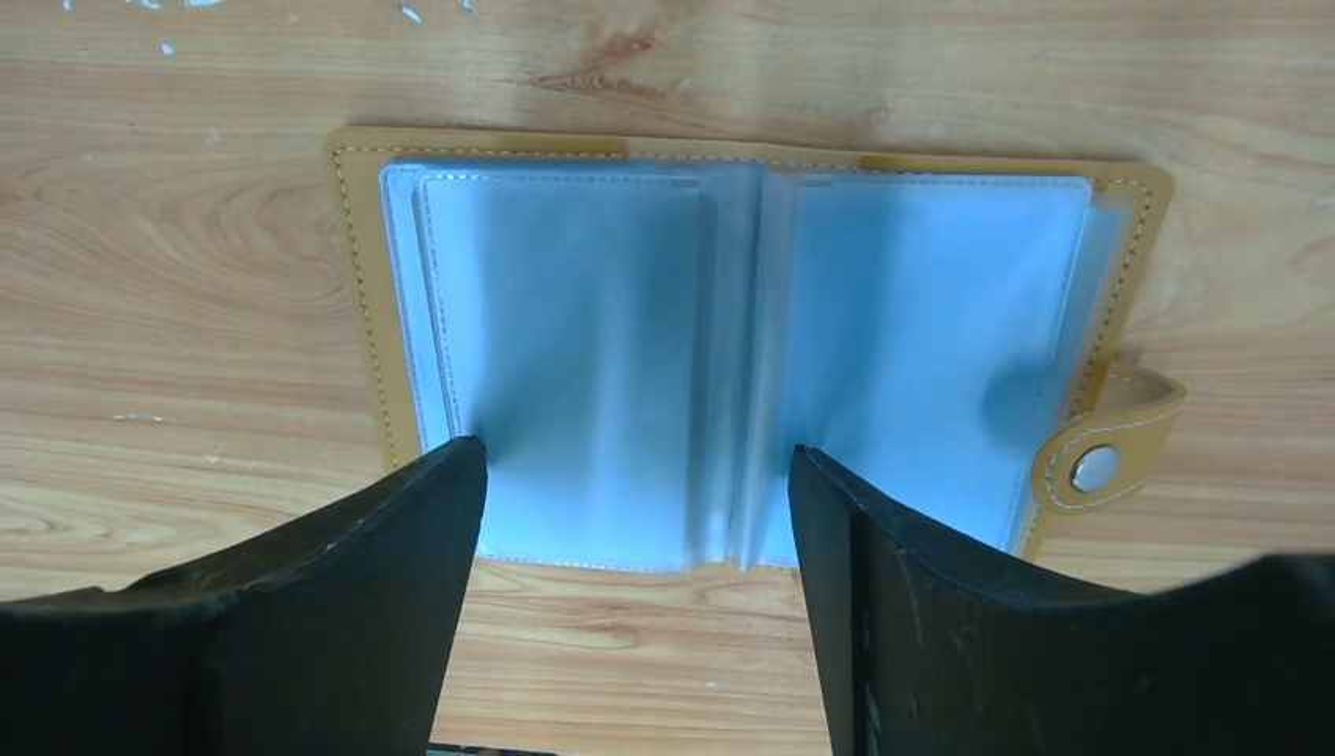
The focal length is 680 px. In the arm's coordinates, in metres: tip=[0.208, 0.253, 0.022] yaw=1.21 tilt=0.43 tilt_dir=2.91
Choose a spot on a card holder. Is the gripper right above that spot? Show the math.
Card holder: pixel (665, 314)
Spot straight below the gripper: (634, 450)
Offset right in the image ≈ 0.007 m
Offset up in the image ≈ 0.033 m
Image right, in the arm's axes = (cos(yaw), sin(yaw)) = (cos(1.21), sin(1.21)) = (0.353, 0.936)
Image up, in the arm's axes = (-sin(yaw), cos(yaw)) = (-0.936, 0.353)
Move = offset right × image right + offset up × image up = 0.007 × (0.353, 0.936) + 0.033 × (-0.936, 0.353) = (-0.028, 0.018) m
New position = tip + move = (0.208, 0.253) + (-0.028, 0.018) = (0.180, 0.271) m
Distance to move = √((-0.028)² + 0.018²) = 0.033 m
Lined up (within 0.02 m)? 0.033 ≥ 0.02, so no
